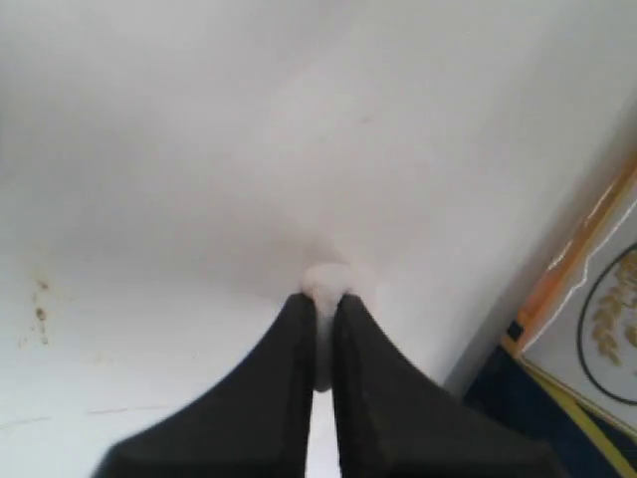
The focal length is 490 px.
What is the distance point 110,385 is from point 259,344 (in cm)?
9.1

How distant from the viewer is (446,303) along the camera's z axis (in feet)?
0.462

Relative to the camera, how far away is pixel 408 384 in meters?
0.076

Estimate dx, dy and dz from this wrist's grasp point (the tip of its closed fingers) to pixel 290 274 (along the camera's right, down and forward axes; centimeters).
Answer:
(-1.0, -1.7, 2.6)

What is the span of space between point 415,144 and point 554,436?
0.083 meters

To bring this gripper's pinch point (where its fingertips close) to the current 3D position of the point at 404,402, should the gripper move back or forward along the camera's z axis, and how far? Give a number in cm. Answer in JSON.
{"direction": "back", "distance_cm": 5.0}

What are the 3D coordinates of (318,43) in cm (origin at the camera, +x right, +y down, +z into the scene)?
(0.0, -5.0, 14.0)

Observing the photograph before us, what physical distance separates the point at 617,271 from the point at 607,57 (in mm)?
56

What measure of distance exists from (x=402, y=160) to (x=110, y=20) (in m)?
0.096

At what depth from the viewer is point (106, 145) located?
151 millimetres

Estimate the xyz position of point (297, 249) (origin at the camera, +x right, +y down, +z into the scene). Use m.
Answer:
(-0.006, 0.009, 0.146)

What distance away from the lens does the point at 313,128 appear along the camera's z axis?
142mm

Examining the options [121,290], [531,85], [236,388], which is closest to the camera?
[236,388]

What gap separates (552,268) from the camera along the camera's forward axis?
0.130 meters

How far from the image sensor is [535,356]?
127 millimetres

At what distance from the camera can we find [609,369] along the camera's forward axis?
0.392 ft

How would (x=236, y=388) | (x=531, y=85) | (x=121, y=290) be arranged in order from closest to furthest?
(x=236, y=388)
(x=531, y=85)
(x=121, y=290)

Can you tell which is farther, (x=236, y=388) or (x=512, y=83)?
(x=512, y=83)

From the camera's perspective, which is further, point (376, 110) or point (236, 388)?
point (376, 110)

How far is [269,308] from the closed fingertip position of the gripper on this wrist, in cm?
3.3

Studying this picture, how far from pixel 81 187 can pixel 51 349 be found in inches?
2.10

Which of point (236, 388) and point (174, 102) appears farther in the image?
point (174, 102)

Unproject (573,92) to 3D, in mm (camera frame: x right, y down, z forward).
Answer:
(68, -34, 132)

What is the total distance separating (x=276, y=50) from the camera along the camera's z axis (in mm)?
141

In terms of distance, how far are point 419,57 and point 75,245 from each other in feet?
0.389

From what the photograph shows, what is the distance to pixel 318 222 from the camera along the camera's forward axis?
144 mm

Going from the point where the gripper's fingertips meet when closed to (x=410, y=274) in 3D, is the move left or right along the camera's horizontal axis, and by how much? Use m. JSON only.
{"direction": "right", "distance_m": 0.025}
